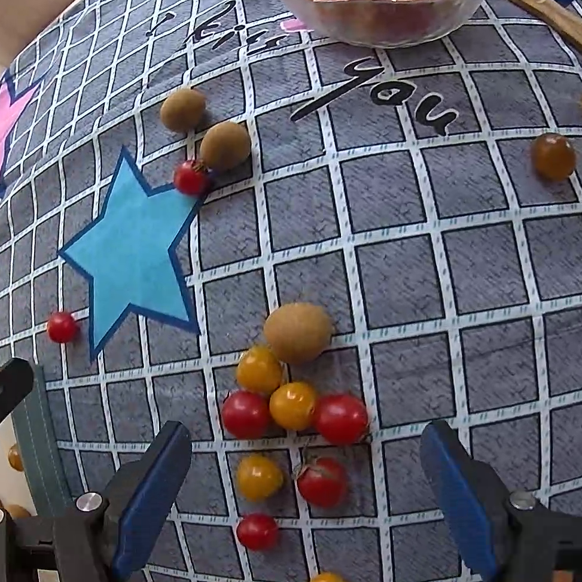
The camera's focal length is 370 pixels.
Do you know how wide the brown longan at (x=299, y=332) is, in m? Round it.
0.03 m
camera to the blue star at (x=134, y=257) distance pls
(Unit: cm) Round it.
20 cm
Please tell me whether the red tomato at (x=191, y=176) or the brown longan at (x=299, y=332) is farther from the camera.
the red tomato
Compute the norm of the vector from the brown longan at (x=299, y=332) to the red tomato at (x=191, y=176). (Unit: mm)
99 mm
